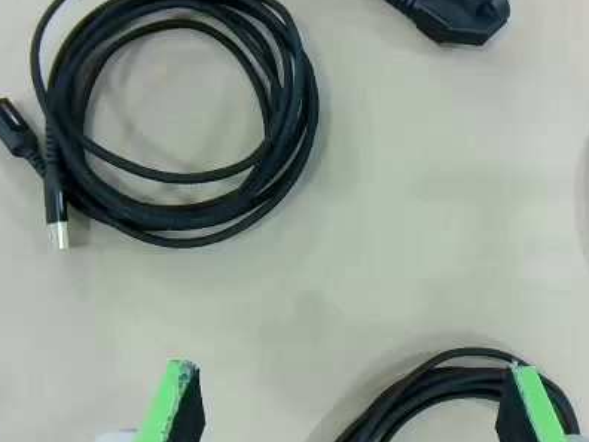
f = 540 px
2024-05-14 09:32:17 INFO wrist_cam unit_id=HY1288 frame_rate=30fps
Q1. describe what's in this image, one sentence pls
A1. Two coiled black cables and part of a black plug-like object lie on a plain pale surface, with gripper fingers with green tips showing at the bottom edge.

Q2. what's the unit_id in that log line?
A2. HY1288

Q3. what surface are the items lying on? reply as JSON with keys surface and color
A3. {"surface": "smooth flat surface, likely a tabletop", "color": "beige"}

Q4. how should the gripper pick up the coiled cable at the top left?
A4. Grasp several loops of the coil together and lift gently so it doesn't unravel or strain the connectors.

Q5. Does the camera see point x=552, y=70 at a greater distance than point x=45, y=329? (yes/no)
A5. yes

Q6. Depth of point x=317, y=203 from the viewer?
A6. around 0.259 m

